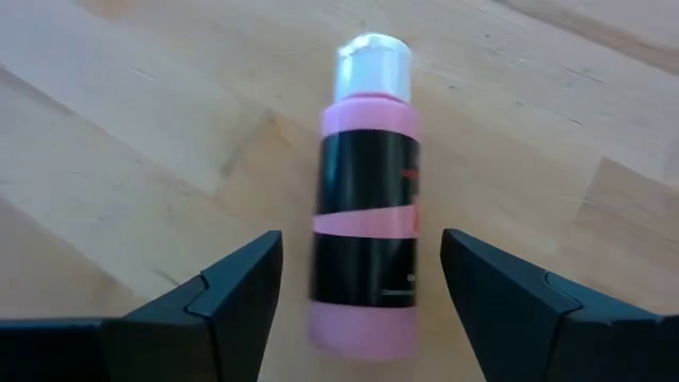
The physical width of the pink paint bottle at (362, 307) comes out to 3.0 centimeters.
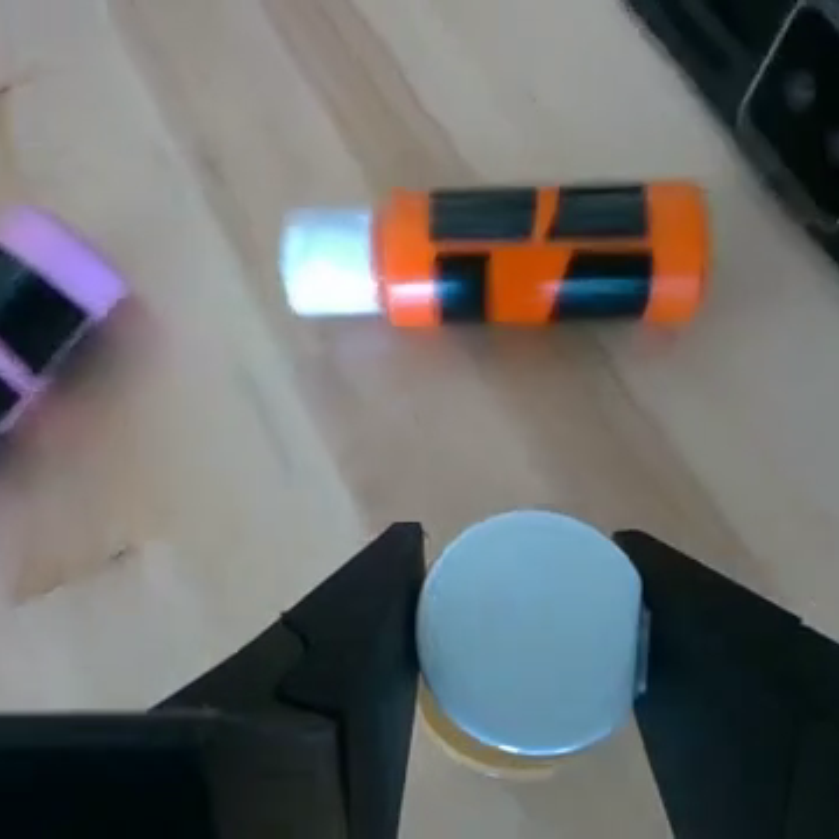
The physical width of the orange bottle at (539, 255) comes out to 3.1 centimeters.
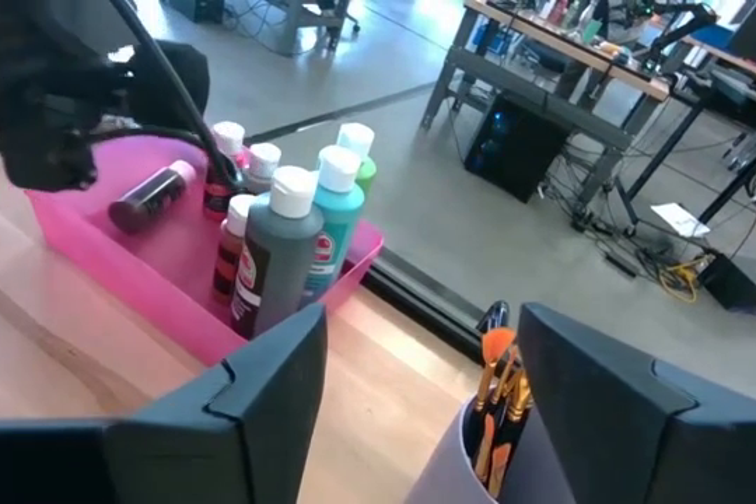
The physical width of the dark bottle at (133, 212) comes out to 3.3 centimeters.
